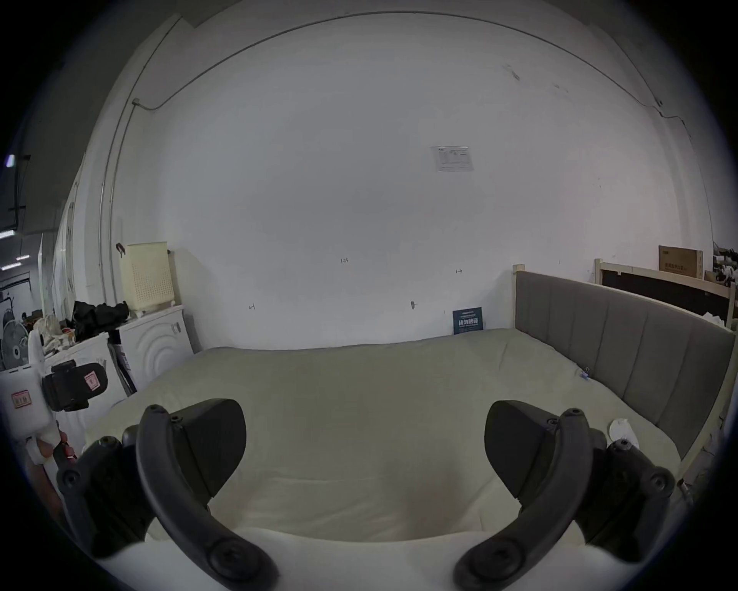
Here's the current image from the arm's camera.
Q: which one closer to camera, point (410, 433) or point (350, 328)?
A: point (410, 433)
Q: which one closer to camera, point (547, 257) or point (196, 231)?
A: point (547, 257)
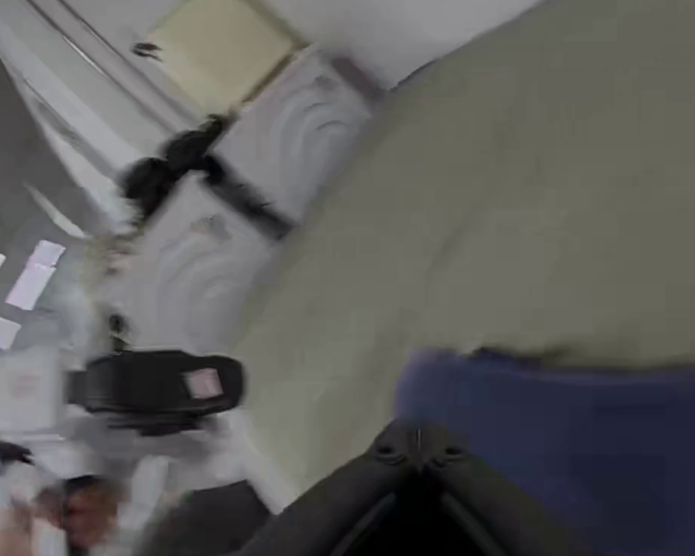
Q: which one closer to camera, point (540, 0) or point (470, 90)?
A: point (470, 90)
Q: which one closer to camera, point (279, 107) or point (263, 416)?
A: point (263, 416)
